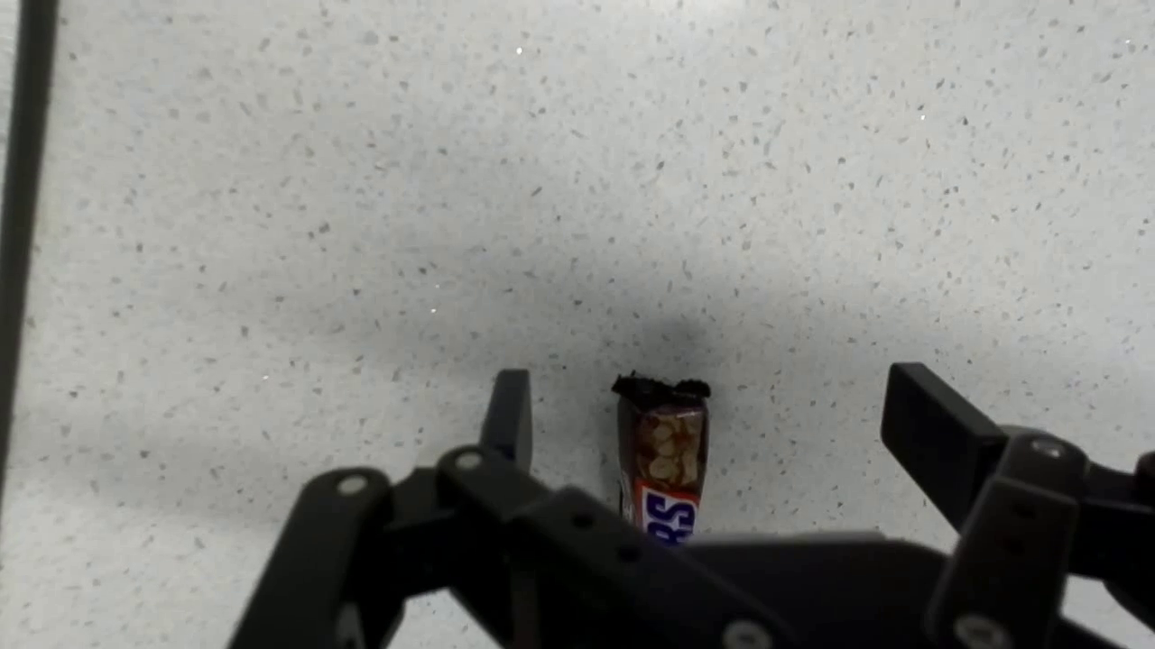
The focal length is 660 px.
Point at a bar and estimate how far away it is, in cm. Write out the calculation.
Position in the image: (667, 451)
Edges: (620, 456), (706, 460)
Apparent span = √((706 − 620)² + (460 − 456)²) = 86 px
Physical span ≈ 2.9 cm
Distance = focal length × physical span ÷ apparent span = 660 × 2.9 ÷ 86 = 22.3 cm
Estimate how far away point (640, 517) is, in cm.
22.6
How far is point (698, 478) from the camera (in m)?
0.23
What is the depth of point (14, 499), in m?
0.21
